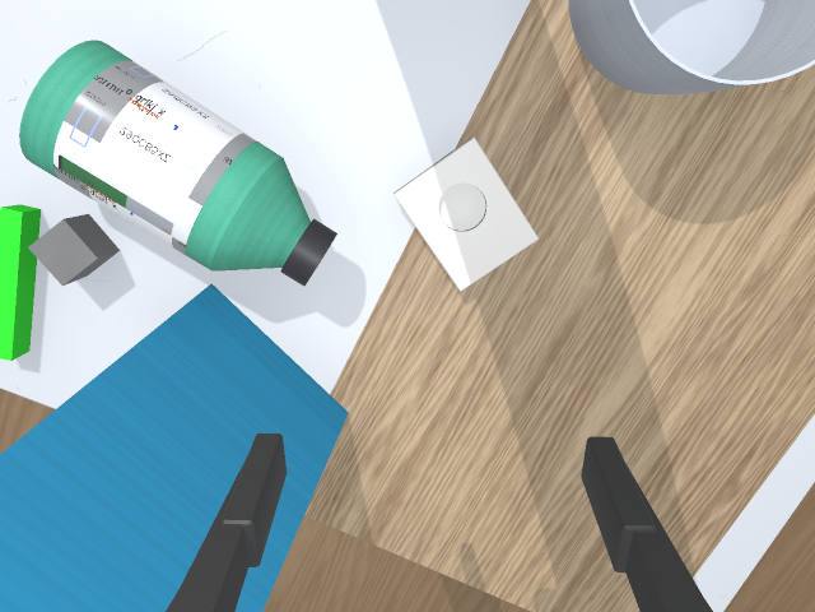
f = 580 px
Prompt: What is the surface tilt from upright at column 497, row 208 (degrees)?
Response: 90

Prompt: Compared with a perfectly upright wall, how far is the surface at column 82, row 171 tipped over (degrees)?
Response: 59

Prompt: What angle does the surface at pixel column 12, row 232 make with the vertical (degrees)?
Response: 90

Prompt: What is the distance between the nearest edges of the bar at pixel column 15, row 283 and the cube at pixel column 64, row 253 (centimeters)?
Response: 0.9

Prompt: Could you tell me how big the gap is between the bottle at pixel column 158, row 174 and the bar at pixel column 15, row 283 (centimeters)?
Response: 3.4

